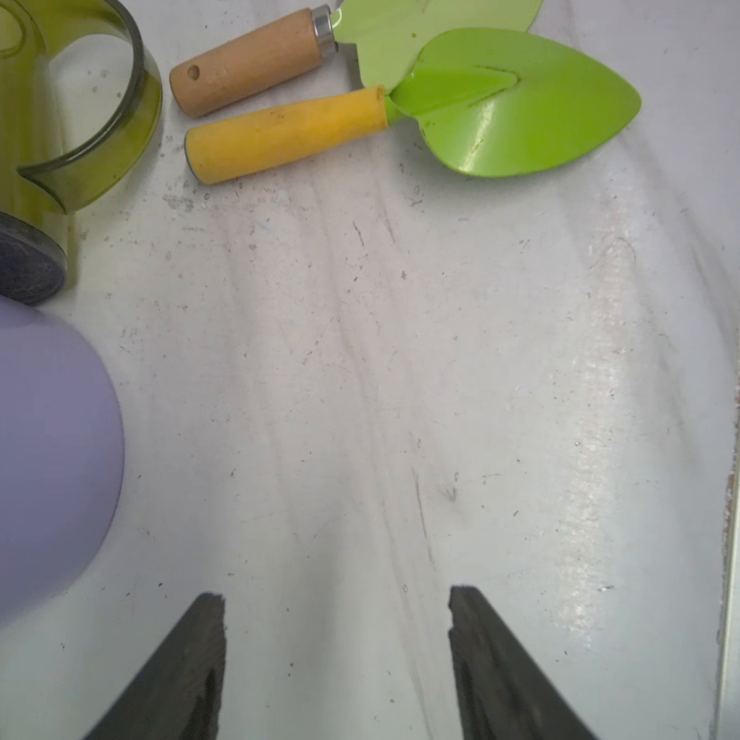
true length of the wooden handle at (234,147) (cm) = 9.4
